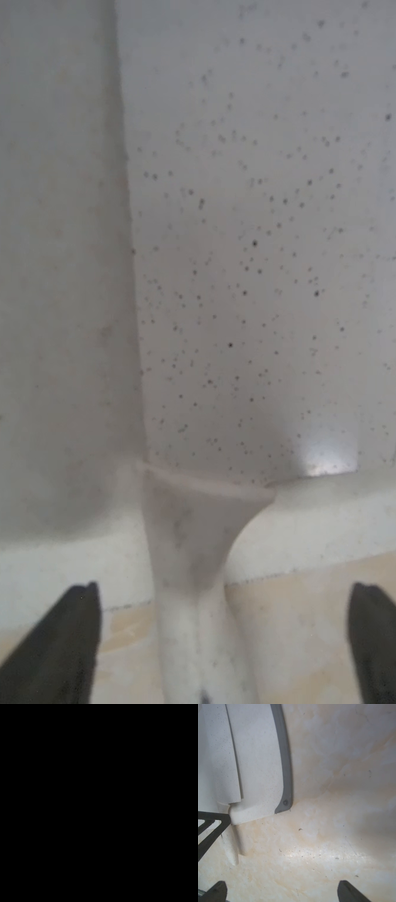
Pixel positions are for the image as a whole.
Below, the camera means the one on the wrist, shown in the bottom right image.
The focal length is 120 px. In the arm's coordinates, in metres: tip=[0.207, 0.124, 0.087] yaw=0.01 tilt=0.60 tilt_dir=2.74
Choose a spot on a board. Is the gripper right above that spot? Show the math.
Board: at (259, 758)
Spot straight below the gripper: (313, 841)
Gap right in the picture ≈ -0.086 m
Gap up in the picture ≈ 0.103 m
Picture right, in the arm's axes = (cos(yaw), sin(yaw)) = (cos(0.01), sin(0.01)) = (1.000, 0.010)
Picture up, in the arm's axes = (-sin(yaw), cos(yaw)) = (-0.010, 1.000)
Move = gap right × picture right + gap up × picture up = -0.086 × (1.000, 0.010) + 0.103 × (-0.010, 1.000) = (-0.087, 0.102) m
New position = tip + move = (0.207, 0.124) + (-0.087, 0.102) = (0.120, 0.226) m
Length of the move = √((-0.087)² + 0.102²) = 0.134 m
Lined up (within 0.02 m)? 0.134 ≥ 0.02, so no
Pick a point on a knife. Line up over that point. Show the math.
Knife: at (225, 758)
Spot straight below the gripper: (313, 841)
Gap right in the picture ≈ -0.164 m
Gap up in the picture ≈ 0.110 m
Picture right, in the arm's axes = (cos(yaw), sin(yaw)) = (cos(0.01), sin(0.01)) = (1.000, 0.010)
Picture up, in the arm's axes = (-sin(yaw), cos(yaw)) = (-0.010, 1.000)
Move = gap right × picture right + gap up × picture up = -0.164 × (1.000, 0.010) + 0.110 × (-0.010, 1.000) = (-0.165, 0.108) m
New position = tip + move = (0.207, 0.124) + (-0.165, 0.108) = (0.042, 0.232) m
Length of the move = √((-0.165)² + 0.108²) = 0.197 m
Lined up to begin with (within 0.02 m)? 0.197 ≥ 0.02, so no
